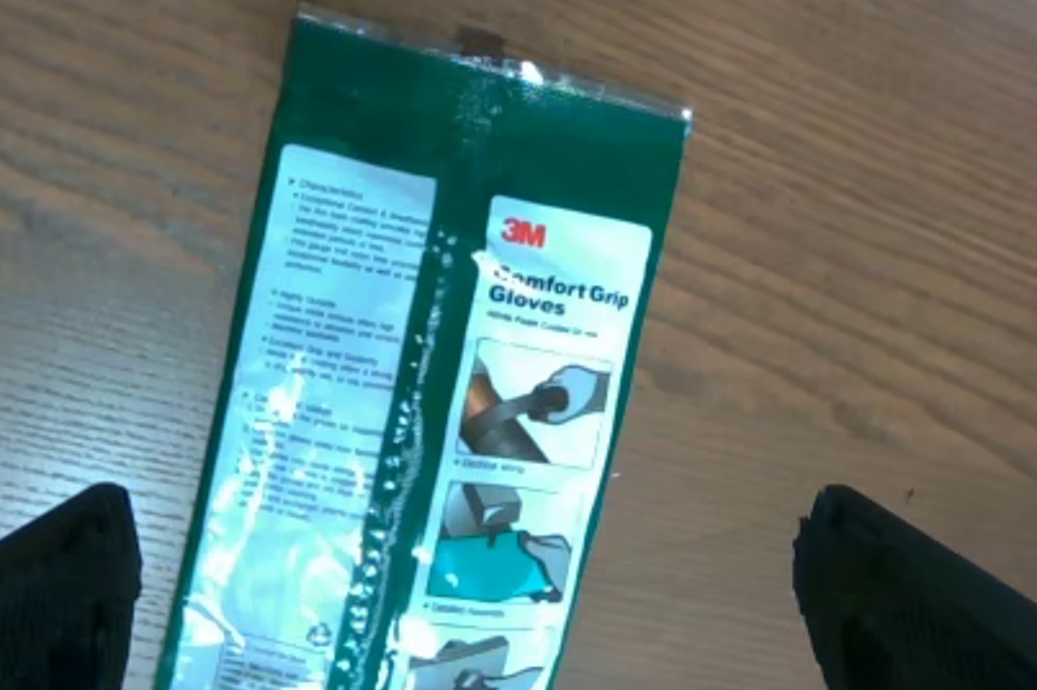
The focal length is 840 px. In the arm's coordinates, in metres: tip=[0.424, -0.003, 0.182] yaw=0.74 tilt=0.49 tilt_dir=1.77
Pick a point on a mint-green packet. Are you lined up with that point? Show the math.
Mint-green packet: pixel (469, 178)
Where the gripper would land: (316, 315)
Offset right in the picture ≈ 0.049 m
Offset up in the picture ≈ 0.045 m
Picture right, in the arm's axes = (cos(yaw), sin(yaw)) = (cos(0.74), sin(0.74)) = (0.738, 0.674)
Picture up, in the arm's axes = (-sin(yaw), cos(yaw)) = (-0.674, 0.738)
Move = offset right × picture right + offset up × picture up = 0.049 × (0.738, 0.674) + 0.045 × (-0.674, 0.738) = (0.006, 0.066) m
New position = tip + move = (0.424, -0.003) + (0.006, 0.066) = (0.430, 0.063) m
Distance to move = √(0.006² + 0.066²) = 0.066 m
Lined up (within 0.02 m)? 0.066 ≥ 0.02, so no
